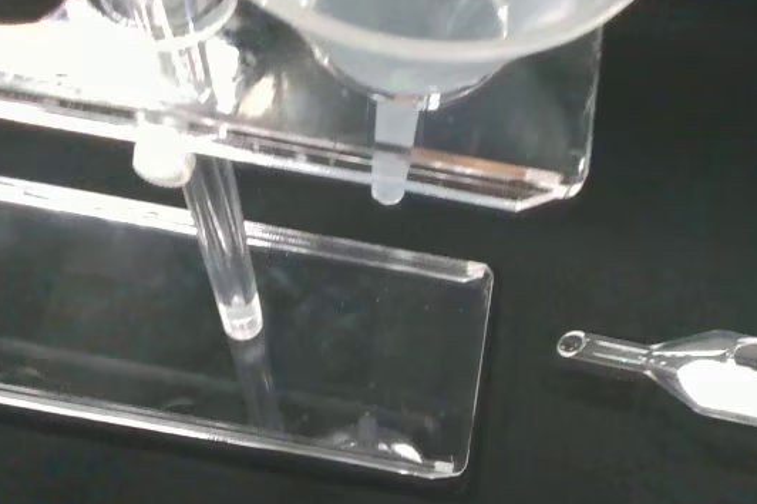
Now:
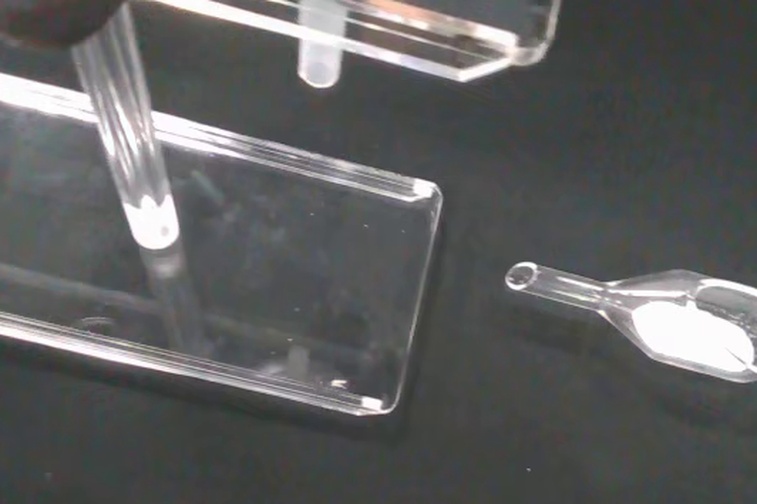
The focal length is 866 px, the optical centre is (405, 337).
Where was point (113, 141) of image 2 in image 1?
[212, 254]
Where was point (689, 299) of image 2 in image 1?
[728, 357]
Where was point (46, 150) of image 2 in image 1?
[143, 258]
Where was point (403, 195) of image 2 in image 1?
[458, 277]
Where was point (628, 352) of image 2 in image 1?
[675, 406]
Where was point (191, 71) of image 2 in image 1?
[264, 180]
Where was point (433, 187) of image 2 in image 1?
[484, 268]
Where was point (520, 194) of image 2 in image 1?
[563, 267]
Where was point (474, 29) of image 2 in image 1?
[524, 173]
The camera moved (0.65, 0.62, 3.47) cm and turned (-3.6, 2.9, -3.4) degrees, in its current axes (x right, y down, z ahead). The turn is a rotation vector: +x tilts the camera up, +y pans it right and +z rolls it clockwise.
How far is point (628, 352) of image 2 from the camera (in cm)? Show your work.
Same point in image 1: (675, 406)
Lens distortion: small
With the camera's turn undone = (675, 406) rotated by (3.6, -2.9, 3.4) degrees = (624, 365)
Disparity in y = 365 − 352 = 13 px
Pixels from centre = 365 − 337 = 28 px
Depth = (focal length × move down − pixels from centre × move ahead) ÷ disparity = (866 × 0.62 − 28 × 3.47) ÷ 13 = (536.92 − 97.16) ÷ 13 = 439.76 ÷ 13 = 33.8 cm
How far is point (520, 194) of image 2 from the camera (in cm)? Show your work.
Same point in image 1: (563, 267)
Lens distortion: small
With the camera's turn undone = (563, 267) rotated by (3.6, -2.9, 3.4) degrees = (524, 221)
Disparity in y = 221 − 194 = 27 px
Pixels from centre = 221 − 337 = -116 px
Depth = (focal length × move down − pixels from centre × move ahead) ÷ disparity = (866 × 0.62 − (-116) × 3.47) ÷ 27 = (536.92 − (-402.52)) ÷ 27 = 939.44 ÷ 27 = 34.8 cm
